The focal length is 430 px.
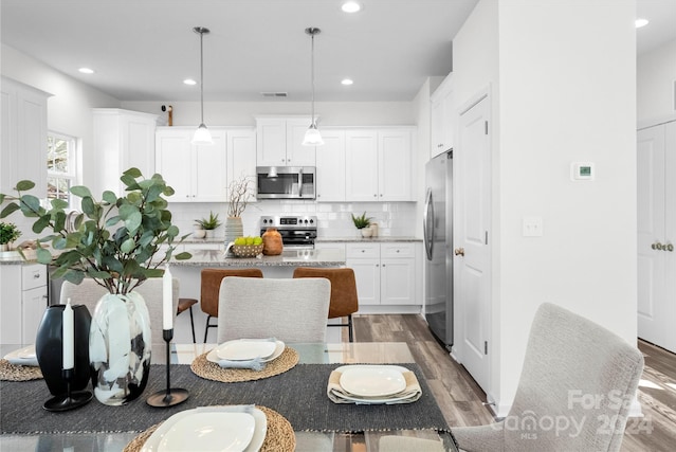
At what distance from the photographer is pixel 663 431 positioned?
7.69ft

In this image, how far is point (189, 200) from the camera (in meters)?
5.44

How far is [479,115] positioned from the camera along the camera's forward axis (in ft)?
9.40

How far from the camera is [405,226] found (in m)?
5.72

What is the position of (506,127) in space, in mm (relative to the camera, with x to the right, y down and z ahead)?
(968, -567, 2494)

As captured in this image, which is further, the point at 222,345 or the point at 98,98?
the point at 98,98

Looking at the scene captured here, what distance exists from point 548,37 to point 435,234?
6.48ft

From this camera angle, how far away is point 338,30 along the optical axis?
346cm

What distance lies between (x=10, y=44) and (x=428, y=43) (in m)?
3.61

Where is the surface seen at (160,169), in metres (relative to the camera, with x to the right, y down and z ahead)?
(-2.23, -0.70, 5.44)

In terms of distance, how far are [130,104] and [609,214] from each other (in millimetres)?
5518

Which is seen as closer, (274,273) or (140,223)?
(140,223)

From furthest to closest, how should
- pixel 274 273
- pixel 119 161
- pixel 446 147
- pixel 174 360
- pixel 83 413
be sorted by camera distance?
pixel 119 161 → pixel 446 147 → pixel 274 273 → pixel 174 360 → pixel 83 413

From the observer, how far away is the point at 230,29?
3.43 metres

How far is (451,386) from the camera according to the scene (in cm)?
300

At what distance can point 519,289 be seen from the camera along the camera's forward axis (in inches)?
99.0

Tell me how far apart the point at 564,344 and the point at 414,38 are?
3.13 metres

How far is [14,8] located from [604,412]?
4085mm

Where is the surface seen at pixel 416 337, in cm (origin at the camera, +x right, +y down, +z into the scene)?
(77, 110, 429)

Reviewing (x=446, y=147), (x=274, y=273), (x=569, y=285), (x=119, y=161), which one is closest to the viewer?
(x=569, y=285)

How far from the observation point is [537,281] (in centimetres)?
252

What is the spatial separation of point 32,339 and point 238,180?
2.78 meters
